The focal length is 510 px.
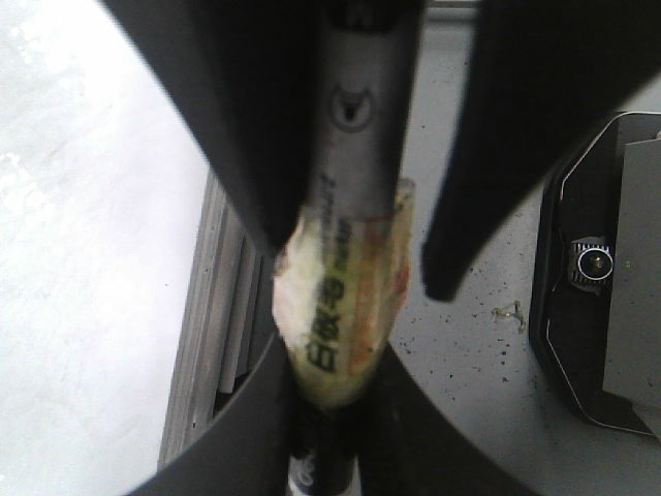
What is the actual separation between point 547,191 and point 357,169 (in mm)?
963

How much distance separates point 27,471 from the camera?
0.635 feet

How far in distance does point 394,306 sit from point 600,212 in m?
0.84

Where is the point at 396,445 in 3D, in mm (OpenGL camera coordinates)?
(9, -31, -72)

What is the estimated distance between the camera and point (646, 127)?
0.82 meters

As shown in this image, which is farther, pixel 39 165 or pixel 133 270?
pixel 133 270

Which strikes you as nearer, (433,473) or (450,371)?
(433,473)

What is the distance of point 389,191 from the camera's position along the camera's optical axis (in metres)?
0.08

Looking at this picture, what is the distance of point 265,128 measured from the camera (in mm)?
69

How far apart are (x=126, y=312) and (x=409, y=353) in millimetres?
868

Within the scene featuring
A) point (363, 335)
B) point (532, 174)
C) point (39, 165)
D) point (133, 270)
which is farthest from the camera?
point (133, 270)

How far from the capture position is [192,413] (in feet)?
0.75

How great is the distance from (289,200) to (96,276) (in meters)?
0.15

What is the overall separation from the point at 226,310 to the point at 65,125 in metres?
0.10

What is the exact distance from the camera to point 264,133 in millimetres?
69

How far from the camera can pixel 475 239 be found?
66 millimetres

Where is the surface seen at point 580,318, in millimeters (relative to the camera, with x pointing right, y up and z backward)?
(397, -145, -816)

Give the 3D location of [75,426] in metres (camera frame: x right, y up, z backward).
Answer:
(-0.101, -0.078, -0.203)

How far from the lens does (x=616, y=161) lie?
32.63 inches

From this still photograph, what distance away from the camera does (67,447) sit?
0.661 ft

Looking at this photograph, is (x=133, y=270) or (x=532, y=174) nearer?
(x=532, y=174)

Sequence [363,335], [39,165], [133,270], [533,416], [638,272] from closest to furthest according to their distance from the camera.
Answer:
[363,335] < [39,165] < [133,270] < [638,272] < [533,416]

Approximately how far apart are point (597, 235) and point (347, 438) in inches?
32.69
